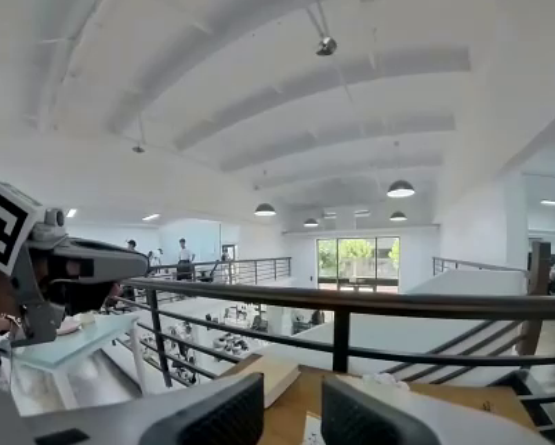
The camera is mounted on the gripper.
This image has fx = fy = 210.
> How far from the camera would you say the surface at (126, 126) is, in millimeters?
The depth is 3286 mm.
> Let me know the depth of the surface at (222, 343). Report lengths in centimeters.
534.7 cm or so.
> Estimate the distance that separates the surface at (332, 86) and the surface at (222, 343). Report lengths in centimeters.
Just about 649.5 cm.
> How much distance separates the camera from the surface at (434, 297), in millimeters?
Its depth is about 530 mm.
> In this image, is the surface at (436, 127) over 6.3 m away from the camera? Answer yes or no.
No
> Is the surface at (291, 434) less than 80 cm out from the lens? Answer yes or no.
Yes
